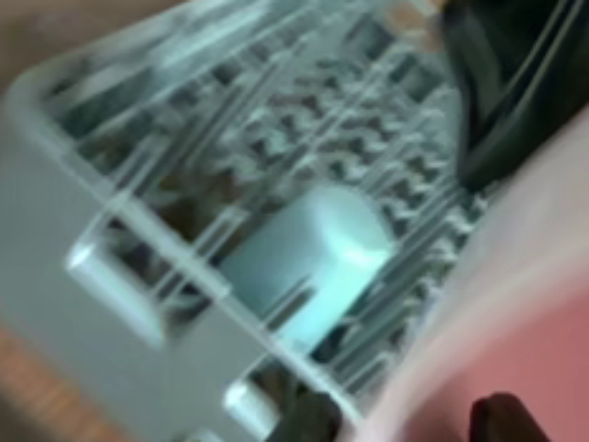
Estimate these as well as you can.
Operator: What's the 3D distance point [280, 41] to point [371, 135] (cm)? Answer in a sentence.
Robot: The actual distance between point [280, 41] and point [371, 135] is close to 11.1 cm.
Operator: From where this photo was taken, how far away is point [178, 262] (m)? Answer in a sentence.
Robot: Looking through the camera, point [178, 262] is about 0.373 m away.
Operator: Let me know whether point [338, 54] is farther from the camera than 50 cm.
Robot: yes
